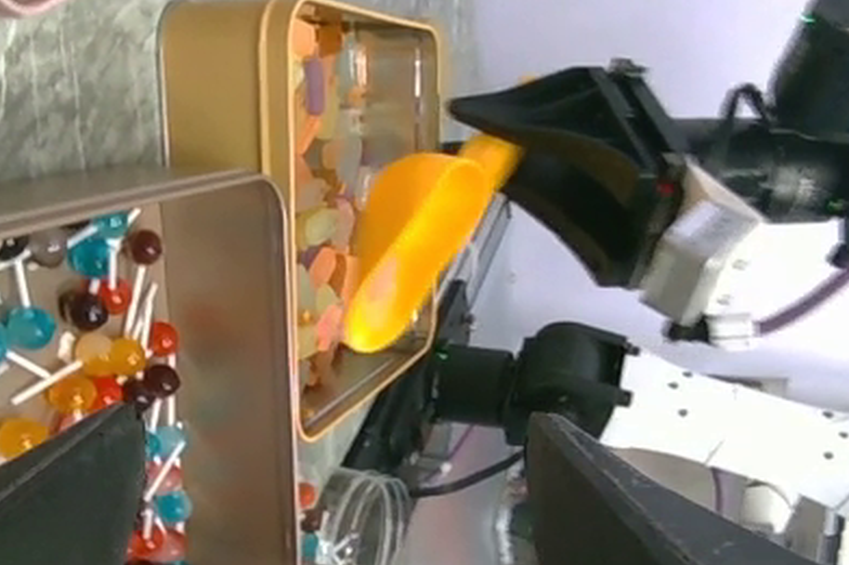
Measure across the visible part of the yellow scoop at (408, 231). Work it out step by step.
Actual size: about 4.9 cm
Opposite edges: (367, 205), (451, 259)
Apparent size = sqrt((451 - 367)^2 + (259 - 205)^2) = 100 px
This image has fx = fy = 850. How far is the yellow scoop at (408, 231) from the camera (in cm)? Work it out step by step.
Distance from the camera = focal length * actual size / apparent size = 850 * 4.9 / 100 = 41.6 cm
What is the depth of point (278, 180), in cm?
33.1
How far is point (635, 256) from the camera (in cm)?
42.0
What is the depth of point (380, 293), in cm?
38.8
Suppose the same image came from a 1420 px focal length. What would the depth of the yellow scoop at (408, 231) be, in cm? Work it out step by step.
Distance from the camera = focal length * actual size / apparent size = 1420 * 4.9 / 100 = 69.6 cm
